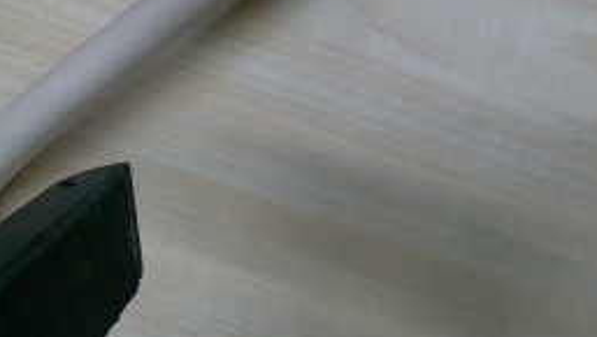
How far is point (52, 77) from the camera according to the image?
133mm

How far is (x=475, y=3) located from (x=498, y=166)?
4.5 cm

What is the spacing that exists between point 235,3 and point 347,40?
3.3 centimetres

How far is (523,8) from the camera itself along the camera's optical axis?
130mm

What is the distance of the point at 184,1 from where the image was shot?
0.129 m

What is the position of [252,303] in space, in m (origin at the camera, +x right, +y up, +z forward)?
(-0.012, -0.035, 0.134)

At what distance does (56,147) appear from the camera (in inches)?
5.74

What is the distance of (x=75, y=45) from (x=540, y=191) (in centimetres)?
13.4

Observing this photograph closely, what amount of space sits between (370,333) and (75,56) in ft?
0.338

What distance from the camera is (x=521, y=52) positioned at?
0.424 ft

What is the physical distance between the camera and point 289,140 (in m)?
0.136

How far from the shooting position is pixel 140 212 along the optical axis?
13.9 centimetres

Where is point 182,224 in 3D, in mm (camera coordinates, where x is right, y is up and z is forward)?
(-31, -15, 138)

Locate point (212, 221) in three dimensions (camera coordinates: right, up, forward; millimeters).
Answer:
(-23, -14, 137)

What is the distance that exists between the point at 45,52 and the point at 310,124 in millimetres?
80

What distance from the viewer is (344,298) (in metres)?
0.130

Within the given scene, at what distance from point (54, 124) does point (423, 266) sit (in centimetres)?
10.2

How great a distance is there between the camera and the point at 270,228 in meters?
0.135
